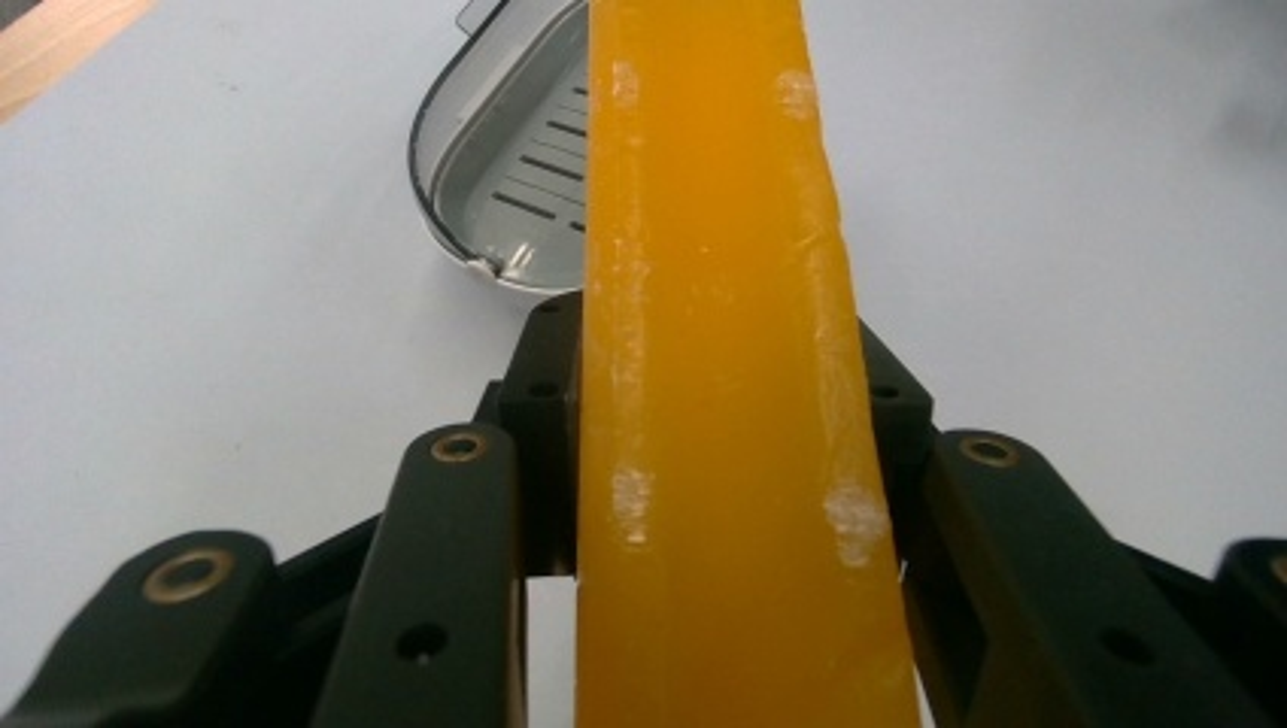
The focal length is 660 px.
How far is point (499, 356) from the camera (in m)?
0.227
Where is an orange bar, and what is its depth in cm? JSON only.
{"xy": [745, 632], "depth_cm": 6.7}
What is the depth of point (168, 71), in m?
0.258
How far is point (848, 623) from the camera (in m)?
0.068
